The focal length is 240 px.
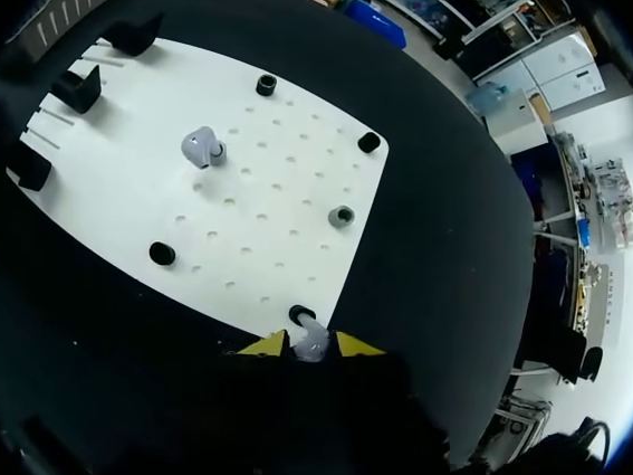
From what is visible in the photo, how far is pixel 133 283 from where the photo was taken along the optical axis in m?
0.100

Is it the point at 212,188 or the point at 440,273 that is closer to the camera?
the point at 212,188

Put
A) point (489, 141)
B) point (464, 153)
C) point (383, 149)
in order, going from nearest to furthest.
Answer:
point (383, 149)
point (464, 153)
point (489, 141)

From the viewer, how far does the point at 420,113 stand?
0.201 metres

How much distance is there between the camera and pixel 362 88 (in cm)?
17.6

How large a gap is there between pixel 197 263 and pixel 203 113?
0.298ft

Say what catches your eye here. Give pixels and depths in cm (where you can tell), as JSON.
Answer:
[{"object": "pale lilac earbud", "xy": [309, 340]}, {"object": "black cup", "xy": [299, 313], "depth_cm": 11.8}]

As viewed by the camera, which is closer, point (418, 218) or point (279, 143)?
point (279, 143)

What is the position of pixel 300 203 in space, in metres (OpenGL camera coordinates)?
(-0.009, 0.019, -0.135)

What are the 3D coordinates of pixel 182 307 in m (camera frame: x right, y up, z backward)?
(-0.073, -0.038, -0.109)

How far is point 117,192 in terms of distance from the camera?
0.316 feet

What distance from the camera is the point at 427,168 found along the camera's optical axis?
0.623ft

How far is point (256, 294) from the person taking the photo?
0.120 m

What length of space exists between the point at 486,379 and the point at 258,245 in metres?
0.327

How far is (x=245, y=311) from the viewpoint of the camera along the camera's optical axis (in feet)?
0.382

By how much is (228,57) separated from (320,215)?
13.8cm

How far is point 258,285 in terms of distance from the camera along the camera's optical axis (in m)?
0.121

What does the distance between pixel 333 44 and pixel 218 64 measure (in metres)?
0.121
